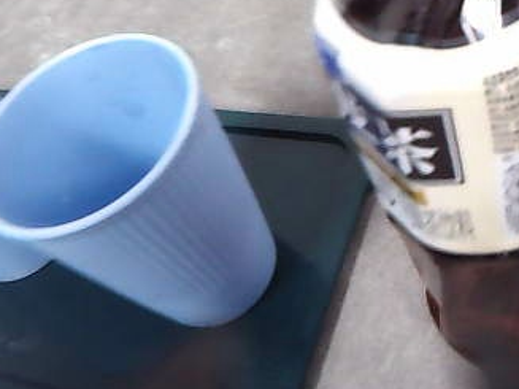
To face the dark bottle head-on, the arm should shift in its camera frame up.
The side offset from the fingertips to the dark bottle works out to 1.1 in right.
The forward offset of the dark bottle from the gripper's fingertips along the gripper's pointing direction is 1.4 in.
